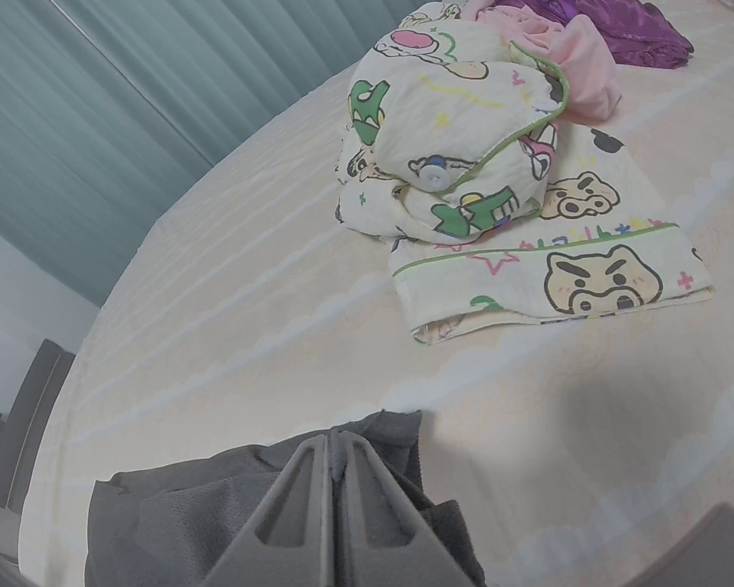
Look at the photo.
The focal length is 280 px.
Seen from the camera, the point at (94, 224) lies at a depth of 1283 mm.
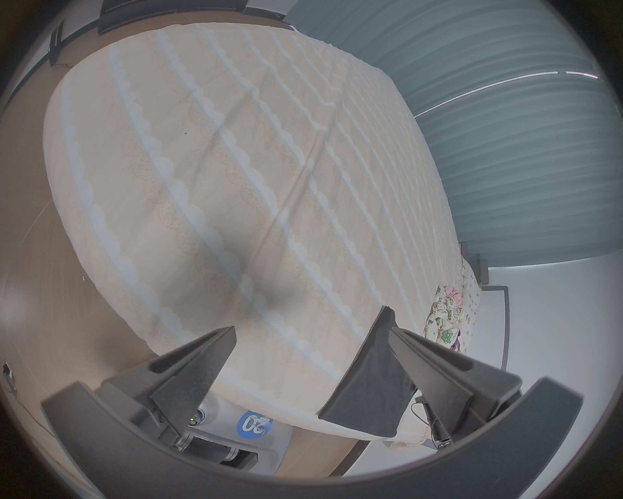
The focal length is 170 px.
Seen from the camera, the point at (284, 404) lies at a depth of 163 mm.
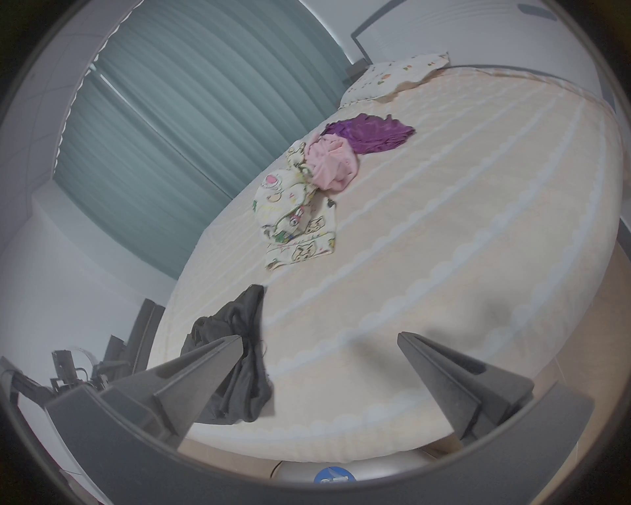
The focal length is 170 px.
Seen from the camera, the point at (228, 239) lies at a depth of 626 mm.
